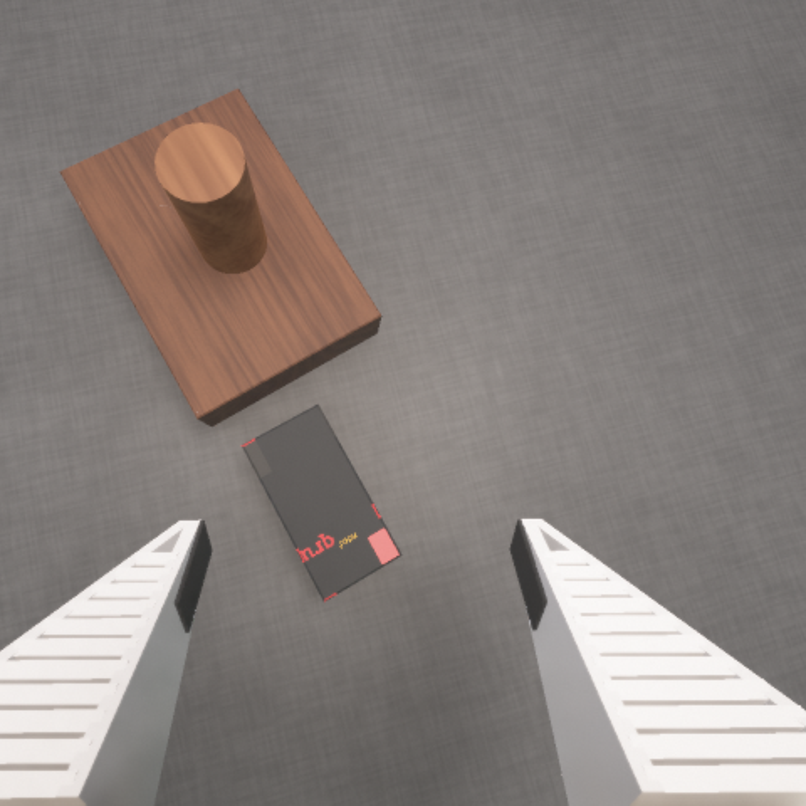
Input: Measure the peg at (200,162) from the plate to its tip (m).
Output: 0.041
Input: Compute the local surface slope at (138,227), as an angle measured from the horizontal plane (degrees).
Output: 0
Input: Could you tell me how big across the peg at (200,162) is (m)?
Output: 0.022
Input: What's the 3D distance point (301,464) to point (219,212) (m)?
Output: 0.075
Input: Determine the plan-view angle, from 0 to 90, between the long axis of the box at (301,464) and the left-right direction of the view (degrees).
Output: 60
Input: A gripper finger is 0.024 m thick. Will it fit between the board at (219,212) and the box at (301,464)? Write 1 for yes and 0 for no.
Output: 0
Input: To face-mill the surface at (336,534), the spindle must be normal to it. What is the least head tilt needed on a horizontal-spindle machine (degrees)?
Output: 90
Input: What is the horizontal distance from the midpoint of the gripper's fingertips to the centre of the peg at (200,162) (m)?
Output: 0.098
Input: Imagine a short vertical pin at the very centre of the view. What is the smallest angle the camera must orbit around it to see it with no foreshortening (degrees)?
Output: 77
